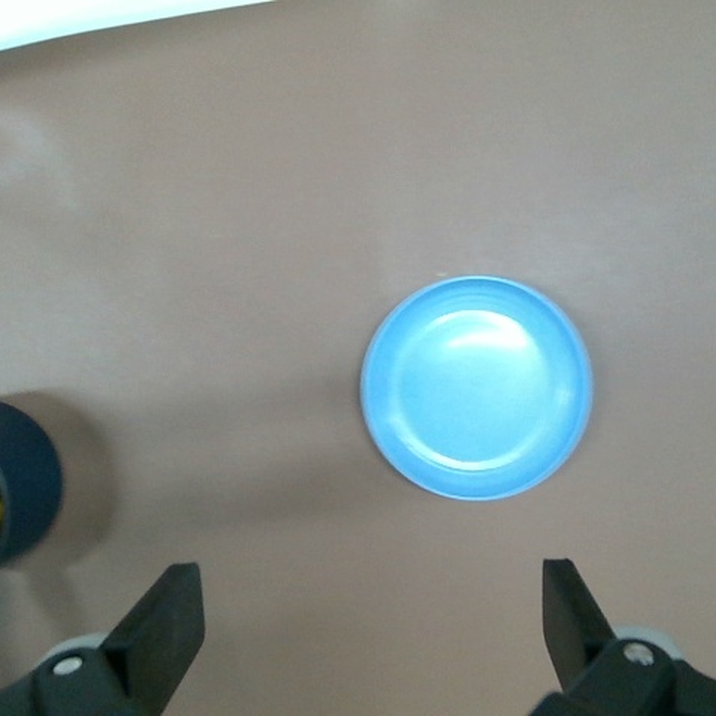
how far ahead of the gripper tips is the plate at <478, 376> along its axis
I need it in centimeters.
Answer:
approximately 36.1 cm
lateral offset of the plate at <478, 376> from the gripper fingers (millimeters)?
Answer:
75 mm to the right
